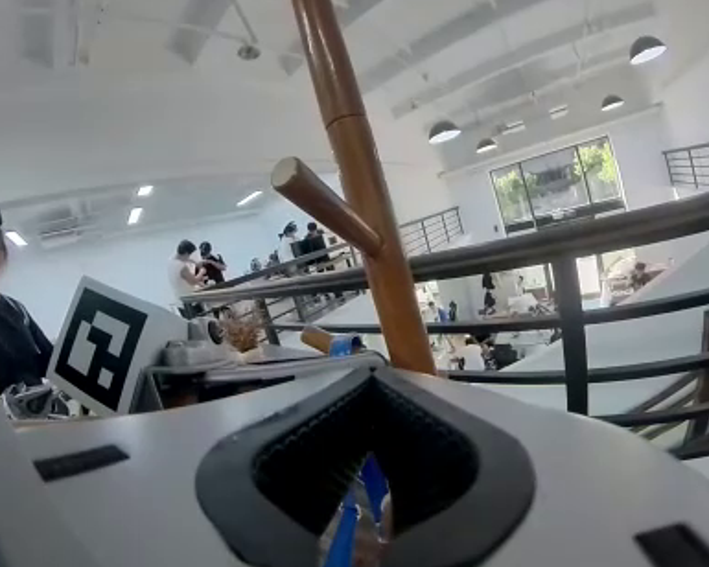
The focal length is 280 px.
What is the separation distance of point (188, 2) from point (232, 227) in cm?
386.4

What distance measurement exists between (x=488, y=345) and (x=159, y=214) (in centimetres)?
657.2

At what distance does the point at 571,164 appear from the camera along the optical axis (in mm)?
4777

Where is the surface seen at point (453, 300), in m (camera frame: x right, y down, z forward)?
(2.641, 0.515, 7.176)

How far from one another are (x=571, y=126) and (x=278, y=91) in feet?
19.218

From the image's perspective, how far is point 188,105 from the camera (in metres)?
2.532

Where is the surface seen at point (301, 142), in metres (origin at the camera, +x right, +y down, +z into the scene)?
(-0.801, -2.005, 3.633)

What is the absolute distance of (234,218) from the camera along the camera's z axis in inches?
199.83

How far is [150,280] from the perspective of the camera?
4.262m

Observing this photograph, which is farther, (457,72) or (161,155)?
(457,72)

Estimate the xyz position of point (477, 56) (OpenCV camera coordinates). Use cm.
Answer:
(201.2, -367.2, 332.8)

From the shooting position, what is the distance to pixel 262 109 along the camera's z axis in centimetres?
317.3

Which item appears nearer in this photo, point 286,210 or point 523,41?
point 523,41

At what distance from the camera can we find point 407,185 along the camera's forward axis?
5.551 m

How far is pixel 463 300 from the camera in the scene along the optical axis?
719.9 centimetres

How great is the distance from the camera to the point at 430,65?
3.537 m

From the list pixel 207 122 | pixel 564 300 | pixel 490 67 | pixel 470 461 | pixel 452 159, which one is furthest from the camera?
pixel 452 159

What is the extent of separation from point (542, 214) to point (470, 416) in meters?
7.372

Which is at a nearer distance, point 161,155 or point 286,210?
point 161,155

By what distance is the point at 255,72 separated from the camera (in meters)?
2.919

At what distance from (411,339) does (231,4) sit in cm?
321.4

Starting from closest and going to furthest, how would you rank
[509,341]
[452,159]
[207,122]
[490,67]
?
[207,122]
[490,67]
[509,341]
[452,159]

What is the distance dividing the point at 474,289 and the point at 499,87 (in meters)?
5.027
